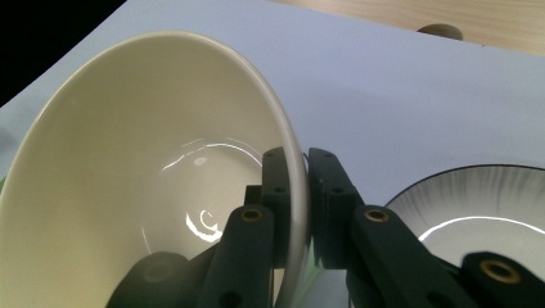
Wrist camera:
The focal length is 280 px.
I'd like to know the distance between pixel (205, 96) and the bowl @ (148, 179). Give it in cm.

about 6 centimeters

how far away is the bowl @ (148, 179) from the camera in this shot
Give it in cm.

about 14 centimeters

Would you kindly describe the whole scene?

A black gripper is positioned with its fingers on either side of the rim of a tilted, glossy cream bowl. To the right, a greyish-white dish with a dark rim is partly in view on a pale bluish surface. Light wood shows at the top right, and the top left corner is very dark.

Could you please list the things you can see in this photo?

I can see a cream-coloured bowl, a greyish-white dish with a dark rim, a black gripper, and a pale bluish surface with some light wood beyond it.

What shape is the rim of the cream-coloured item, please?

Its rim is rounded, appearing as an oval from this angle.

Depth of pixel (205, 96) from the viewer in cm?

about 11 centimeters

